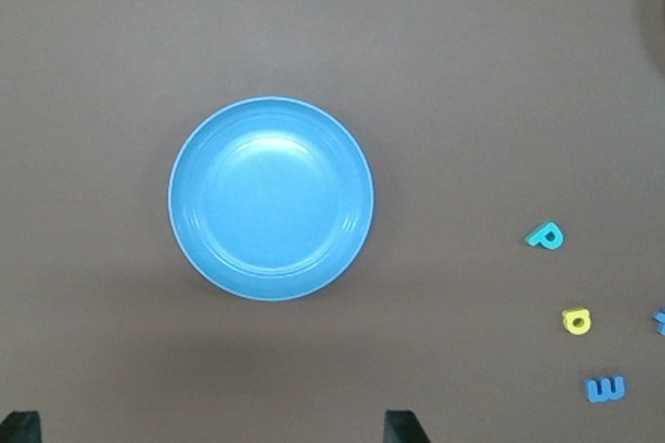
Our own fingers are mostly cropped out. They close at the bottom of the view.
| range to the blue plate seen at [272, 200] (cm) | 57.9 |
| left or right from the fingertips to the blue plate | right |
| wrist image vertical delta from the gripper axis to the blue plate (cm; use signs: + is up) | 3.0 |
